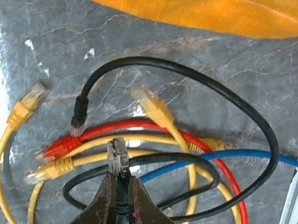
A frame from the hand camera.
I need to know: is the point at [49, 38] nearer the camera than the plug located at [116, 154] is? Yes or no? no
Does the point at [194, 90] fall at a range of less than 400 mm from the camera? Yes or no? yes
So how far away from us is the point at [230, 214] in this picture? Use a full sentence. The z-distance from the camera to the point at [230, 214] is 304 mm.
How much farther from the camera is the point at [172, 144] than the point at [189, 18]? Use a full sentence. The depth gap between the point at [189, 18] and the farther point at [172, 144] is 39 mm.
